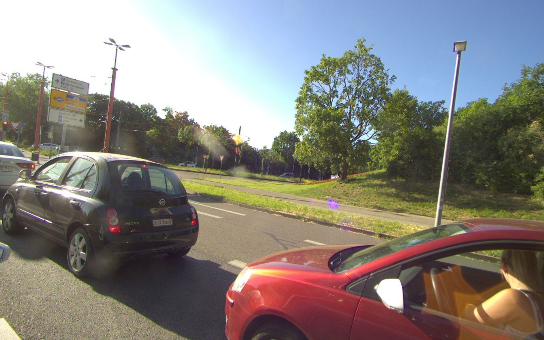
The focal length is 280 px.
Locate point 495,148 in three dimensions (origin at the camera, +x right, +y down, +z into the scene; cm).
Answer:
(1433, -178, 1803)

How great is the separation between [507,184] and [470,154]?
278cm

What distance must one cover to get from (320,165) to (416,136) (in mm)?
22324

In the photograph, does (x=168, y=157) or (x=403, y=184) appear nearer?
(x=403, y=184)

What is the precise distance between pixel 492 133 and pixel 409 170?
18.6ft

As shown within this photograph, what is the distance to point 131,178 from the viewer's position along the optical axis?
4.61 metres

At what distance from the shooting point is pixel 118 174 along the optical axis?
11.9 ft

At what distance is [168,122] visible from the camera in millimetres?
73827

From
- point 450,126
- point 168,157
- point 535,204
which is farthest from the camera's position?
point 168,157

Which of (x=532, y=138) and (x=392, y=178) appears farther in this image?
(x=392, y=178)

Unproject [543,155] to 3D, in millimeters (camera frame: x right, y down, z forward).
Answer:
(15523, -1247, 16079)

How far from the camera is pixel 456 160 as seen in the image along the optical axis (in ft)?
61.6

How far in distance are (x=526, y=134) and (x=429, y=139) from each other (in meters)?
5.16

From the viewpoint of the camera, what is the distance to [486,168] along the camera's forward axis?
1729 cm

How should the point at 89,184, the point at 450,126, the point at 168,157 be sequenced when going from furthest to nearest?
1. the point at 168,157
2. the point at 450,126
3. the point at 89,184

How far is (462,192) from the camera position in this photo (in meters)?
17.4

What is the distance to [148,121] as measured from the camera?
6754 cm

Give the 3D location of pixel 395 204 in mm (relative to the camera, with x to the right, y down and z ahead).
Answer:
(7519, 1593, 17122)

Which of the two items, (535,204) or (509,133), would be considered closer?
(535,204)

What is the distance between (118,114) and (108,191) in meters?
67.7

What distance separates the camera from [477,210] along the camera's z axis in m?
15.0

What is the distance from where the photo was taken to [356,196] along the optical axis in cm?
1997

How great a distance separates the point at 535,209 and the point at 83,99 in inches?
1147
